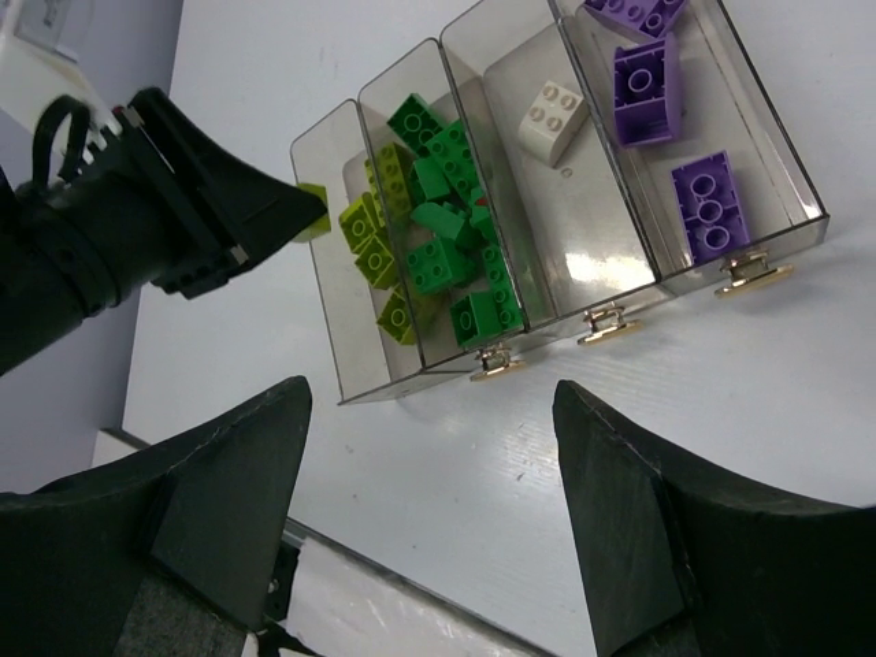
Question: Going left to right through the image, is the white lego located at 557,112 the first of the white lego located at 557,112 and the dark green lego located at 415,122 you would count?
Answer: No

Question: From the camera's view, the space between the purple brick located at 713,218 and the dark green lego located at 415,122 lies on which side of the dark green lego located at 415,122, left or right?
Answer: Right

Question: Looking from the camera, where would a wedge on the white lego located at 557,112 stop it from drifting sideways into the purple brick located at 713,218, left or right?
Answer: Right

